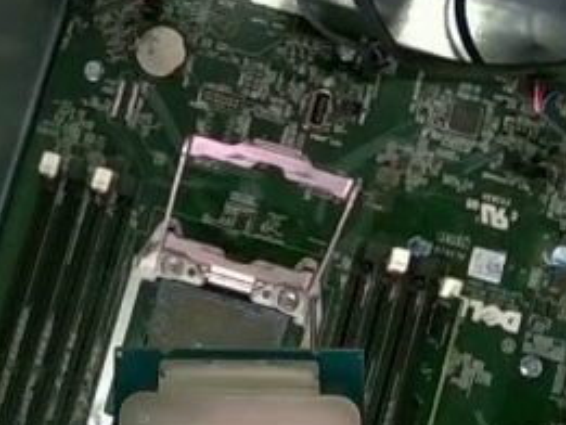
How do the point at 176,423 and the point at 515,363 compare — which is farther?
the point at 515,363

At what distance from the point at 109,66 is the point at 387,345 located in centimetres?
15.3

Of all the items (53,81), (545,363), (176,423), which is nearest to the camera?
(176,423)

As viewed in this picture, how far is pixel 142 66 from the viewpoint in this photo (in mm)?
330

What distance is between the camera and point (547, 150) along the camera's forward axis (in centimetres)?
35.0

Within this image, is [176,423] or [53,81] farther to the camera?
[53,81]

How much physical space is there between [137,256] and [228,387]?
18.1 cm

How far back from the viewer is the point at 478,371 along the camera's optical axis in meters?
0.35

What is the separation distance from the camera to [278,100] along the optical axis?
340mm

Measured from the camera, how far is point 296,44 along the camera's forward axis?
1.115 feet

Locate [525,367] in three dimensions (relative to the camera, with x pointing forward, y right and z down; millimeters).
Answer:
(349, 92, 58)

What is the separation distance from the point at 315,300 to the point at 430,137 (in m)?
0.08

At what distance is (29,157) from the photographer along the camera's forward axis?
329 mm

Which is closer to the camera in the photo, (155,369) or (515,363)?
(155,369)

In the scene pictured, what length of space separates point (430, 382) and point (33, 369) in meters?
0.15

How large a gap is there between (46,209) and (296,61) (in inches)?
4.49

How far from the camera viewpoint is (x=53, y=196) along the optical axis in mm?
328

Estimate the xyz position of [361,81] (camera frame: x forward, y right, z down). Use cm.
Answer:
(34.3, 3.1, -5.3)

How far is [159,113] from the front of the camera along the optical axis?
335mm

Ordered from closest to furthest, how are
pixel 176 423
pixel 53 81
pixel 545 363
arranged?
1. pixel 176 423
2. pixel 53 81
3. pixel 545 363

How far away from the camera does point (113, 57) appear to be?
333 millimetres

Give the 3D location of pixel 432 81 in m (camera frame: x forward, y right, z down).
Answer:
(0.346, 0.059, -0.053)

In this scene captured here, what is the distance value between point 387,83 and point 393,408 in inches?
4.93
